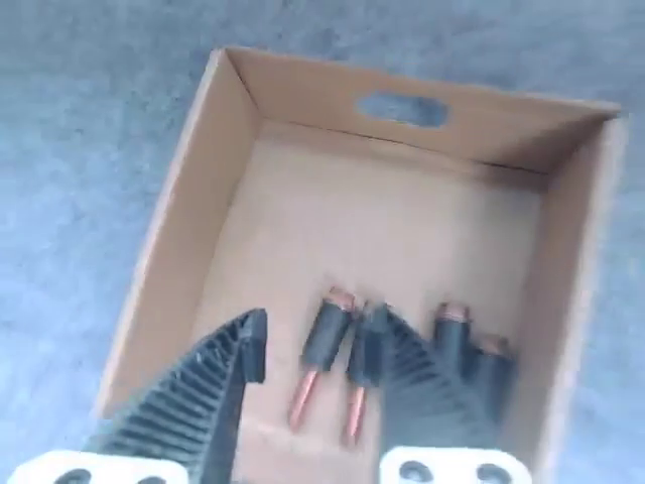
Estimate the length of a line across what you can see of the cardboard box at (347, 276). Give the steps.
Real span: about 19.1 cm
Endpoints: (148, 236), (583, 325)
Apparent span = sqrt((583 - 148)^2 + (325 - 236)^2) = 444 px
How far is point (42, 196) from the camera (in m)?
0.309
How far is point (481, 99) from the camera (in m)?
0.211
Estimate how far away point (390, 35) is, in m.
0.294
